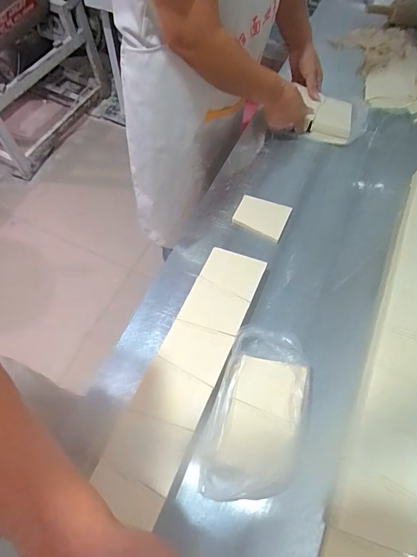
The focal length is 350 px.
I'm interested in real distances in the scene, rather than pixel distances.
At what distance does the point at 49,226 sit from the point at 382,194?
1444mm

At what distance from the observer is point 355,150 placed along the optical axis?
2.680 ft

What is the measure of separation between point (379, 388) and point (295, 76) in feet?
2.33

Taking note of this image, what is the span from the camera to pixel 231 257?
2.074 feet

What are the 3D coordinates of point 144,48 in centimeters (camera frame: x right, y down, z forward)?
(-12.5, -44.7, 68.7)

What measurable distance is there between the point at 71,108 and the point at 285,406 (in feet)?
7.01

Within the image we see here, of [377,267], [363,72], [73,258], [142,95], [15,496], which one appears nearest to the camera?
[15,496]

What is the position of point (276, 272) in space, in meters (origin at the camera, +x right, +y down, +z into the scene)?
(0.127, -0.011, 0.661)

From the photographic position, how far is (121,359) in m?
0.57

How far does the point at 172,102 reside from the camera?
746mm

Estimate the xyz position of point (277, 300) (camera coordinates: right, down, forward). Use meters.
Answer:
(0.124, 0.039, 0.632)

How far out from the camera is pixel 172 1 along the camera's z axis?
52.8cm

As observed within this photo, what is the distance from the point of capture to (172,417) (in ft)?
1.65

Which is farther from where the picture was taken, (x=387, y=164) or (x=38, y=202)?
(x=38, y=202)

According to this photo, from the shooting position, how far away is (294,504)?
48.3 centimetres

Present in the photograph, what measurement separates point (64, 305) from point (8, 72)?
1.25m

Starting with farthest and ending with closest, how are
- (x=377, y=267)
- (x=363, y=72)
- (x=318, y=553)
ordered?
1. (x=363, y=72)
2. (x=377, y=267)
3. (x=318, y=553)

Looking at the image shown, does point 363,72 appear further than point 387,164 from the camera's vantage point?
Yes

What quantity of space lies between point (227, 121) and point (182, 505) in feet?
2.64

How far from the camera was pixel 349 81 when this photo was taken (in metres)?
1.02

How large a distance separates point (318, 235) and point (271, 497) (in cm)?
46.5

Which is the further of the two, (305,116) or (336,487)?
(305,116)

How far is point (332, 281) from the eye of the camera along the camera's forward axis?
0.66m
